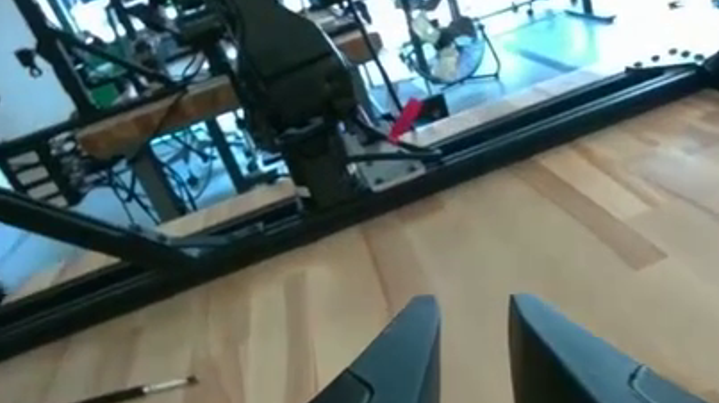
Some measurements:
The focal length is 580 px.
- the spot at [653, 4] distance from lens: 3.74 m
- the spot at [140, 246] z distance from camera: 0.49 m
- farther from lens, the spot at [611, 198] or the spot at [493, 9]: The spot at [493, 9]
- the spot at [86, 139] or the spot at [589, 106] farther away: The spot at [86, 139]
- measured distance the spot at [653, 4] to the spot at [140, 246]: 4.14 m
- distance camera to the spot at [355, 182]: 0.51 m
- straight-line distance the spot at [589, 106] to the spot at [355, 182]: 0.23 m
